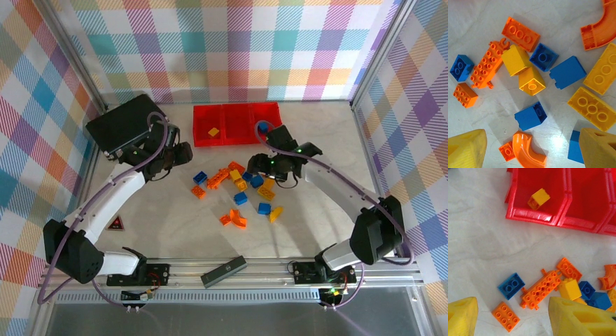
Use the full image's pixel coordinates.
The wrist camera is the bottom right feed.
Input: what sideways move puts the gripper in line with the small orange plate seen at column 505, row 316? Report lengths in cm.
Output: left: 1.2 centimeters
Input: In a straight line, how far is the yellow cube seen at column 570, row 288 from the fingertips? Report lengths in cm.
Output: roughly 24.5 centimeters
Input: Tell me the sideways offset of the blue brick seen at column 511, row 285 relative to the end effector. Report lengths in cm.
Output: left: 0.1 centimeters
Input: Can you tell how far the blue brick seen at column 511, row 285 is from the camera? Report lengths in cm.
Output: roughly 27.8 centimeters
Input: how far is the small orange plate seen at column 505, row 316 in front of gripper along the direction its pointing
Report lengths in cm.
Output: roughly 11.3 centimeters
